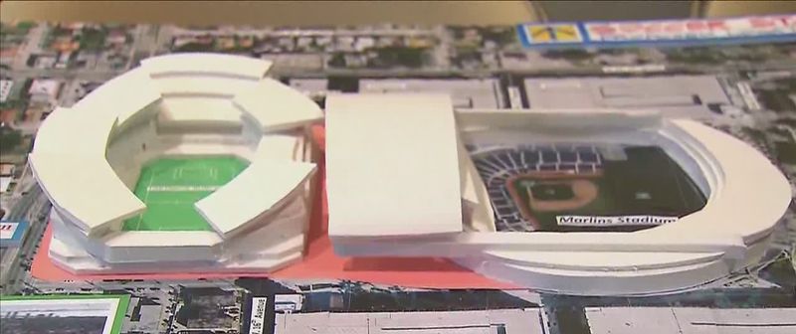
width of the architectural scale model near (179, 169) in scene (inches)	7.1
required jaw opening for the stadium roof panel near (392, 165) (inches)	3.4
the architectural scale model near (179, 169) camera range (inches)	46.4
